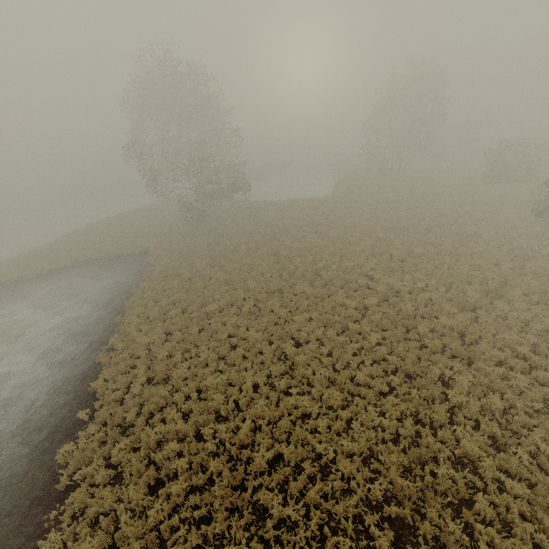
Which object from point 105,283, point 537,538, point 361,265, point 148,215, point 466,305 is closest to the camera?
point 537,538

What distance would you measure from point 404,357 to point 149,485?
34.9ft

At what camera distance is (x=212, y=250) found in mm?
25812

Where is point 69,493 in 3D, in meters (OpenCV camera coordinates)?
(-6.89, 7.39, 9.25)

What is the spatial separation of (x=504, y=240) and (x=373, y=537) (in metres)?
20.5

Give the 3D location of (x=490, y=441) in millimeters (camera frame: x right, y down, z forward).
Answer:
(6816, 5271, 8672)

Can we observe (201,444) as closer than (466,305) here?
Yes

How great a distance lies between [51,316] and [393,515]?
23.7 meters

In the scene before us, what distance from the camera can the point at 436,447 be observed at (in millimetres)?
8586

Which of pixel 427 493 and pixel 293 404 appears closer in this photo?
pixel 427 493

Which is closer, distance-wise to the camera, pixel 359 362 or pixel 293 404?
pixel 293 404

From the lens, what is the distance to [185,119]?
2875 centimetres

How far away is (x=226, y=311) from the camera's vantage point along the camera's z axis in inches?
648

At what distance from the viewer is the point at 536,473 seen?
7.69m

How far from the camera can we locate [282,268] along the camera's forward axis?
806 inches

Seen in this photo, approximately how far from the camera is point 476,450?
8445mm

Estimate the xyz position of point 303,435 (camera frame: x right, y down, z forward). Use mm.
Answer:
(1011, 5658, 9656)

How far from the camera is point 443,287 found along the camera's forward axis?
51.8 ft

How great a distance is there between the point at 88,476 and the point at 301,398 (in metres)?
7.87

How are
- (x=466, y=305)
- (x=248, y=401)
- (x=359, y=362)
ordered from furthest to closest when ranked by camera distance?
(x=466, y=305) → (x=359, y=362) → (x=248, y=401)

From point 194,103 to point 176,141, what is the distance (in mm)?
6300
